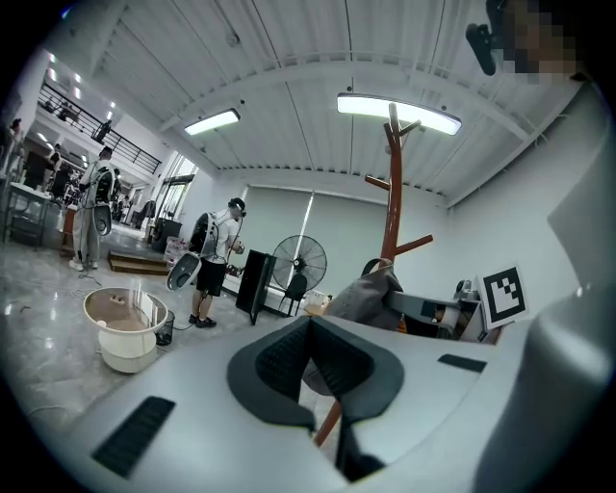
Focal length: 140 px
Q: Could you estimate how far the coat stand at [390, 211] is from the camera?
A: Its depth is about 0.32 m.
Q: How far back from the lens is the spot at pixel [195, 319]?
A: The depth is 1.39 m.
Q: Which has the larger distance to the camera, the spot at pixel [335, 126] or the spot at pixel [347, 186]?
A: The farther one is the spot at pixel [347, 186].
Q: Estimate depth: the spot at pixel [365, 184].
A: Its depth is about 2.56 m.
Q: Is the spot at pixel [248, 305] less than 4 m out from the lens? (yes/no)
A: yes
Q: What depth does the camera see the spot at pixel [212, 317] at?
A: Close to 1.68 m.
